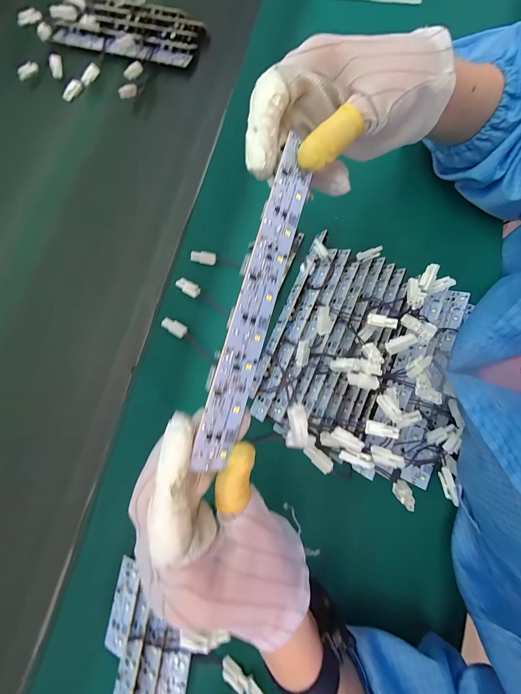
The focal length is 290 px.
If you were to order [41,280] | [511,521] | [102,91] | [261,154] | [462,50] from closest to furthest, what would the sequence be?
1. [261,154]
2. [511,521]
3. [462,50]
4. [102,91]
5. [41,280]

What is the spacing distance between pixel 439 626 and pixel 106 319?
22.30 inches

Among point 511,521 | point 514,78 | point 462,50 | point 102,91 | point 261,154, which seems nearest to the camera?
point 261,154

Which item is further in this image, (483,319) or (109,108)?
(109,108)

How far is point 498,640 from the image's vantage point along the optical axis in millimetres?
207

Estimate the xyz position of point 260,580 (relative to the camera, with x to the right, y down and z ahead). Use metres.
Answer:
(0.002, 0.119, 0.167)

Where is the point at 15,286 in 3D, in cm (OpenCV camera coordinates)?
(-37.9, -10.0, 47.4)

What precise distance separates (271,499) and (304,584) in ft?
0.584

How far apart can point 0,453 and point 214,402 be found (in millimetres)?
383

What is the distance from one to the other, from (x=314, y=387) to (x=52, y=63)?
1.744 ft

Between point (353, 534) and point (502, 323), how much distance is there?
27.5 centimetres

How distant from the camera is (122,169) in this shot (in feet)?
1.418

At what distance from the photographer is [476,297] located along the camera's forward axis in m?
0.307

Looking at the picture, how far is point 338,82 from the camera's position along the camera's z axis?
0.152 meters

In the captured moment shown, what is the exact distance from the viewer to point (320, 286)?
30.2cm

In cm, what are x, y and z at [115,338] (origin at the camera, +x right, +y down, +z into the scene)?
(-23.9, -2.1, 50.8)

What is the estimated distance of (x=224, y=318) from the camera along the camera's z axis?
0.316 m

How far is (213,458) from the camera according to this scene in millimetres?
163

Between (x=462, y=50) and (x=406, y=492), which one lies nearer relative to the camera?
(x=406, y=492)

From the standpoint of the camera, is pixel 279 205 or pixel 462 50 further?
pixel 462 50

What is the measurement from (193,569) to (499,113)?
0.412 m

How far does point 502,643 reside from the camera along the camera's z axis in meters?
0.205

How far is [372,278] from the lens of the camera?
11.82 inches
